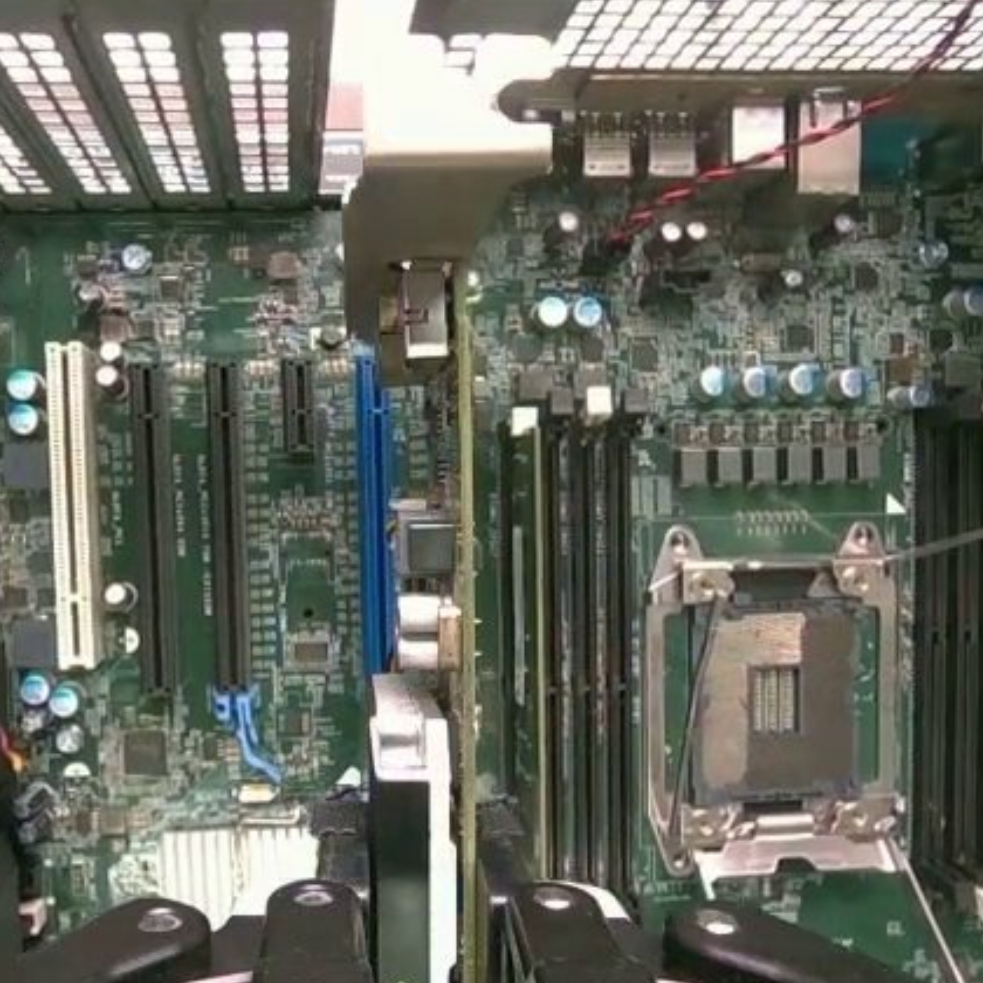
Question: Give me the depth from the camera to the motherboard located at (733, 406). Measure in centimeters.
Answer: Depth: 26.5 cm.

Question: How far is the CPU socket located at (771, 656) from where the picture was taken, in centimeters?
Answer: Approximately 26.8 cm.

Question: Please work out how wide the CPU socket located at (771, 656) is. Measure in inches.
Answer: roughly 3.1 in

